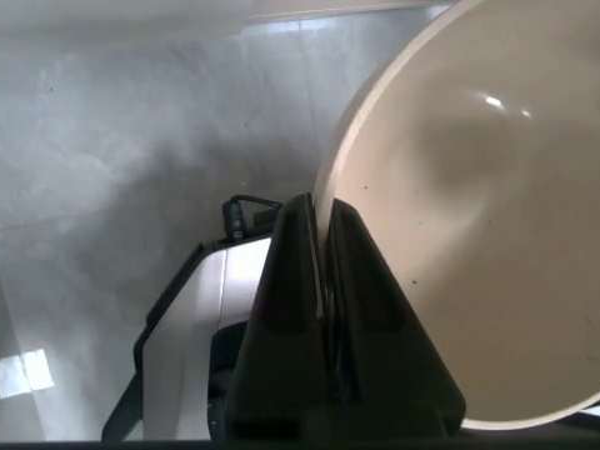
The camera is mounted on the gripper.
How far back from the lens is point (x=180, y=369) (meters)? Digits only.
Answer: 0.497
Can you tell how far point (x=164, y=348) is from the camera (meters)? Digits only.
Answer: 0.493
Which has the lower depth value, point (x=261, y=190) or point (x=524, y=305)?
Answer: point (x=524, y=305)
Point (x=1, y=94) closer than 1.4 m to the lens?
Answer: yes
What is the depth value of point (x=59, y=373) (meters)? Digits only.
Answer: 0.674
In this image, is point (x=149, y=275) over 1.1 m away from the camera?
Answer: no
